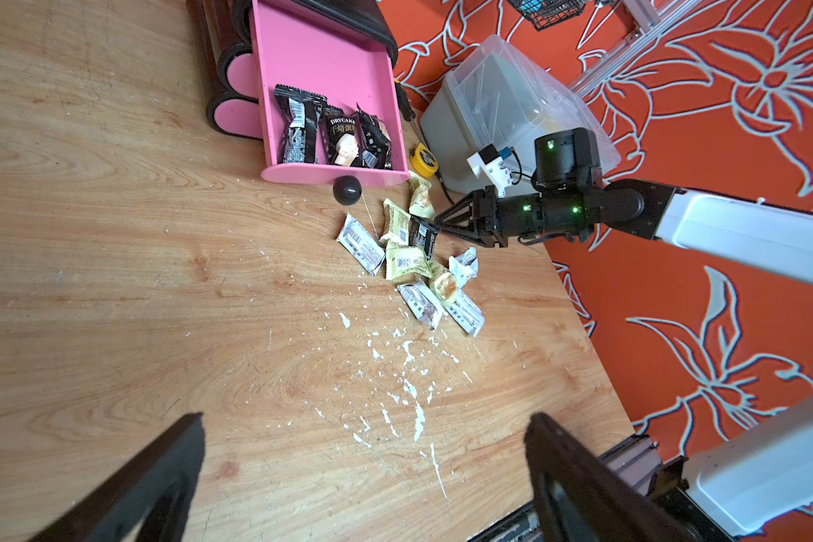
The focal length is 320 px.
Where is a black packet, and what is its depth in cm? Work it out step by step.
Location: (303, 105)
Endpoints: (299, 162), (300, 89)
Span in pixels = √((300 − 299)² + (162 − 89)²) = 73 px
Real span ≈ 6.9 cm
Distance = focal length × real span / span in pixels = 320 × 6.9 / 73 = 30.2 cm
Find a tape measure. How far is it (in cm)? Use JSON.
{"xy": [424, 163], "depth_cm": 62.1}
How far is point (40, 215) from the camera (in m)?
0.261
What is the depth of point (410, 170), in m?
0.617
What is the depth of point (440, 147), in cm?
65.2
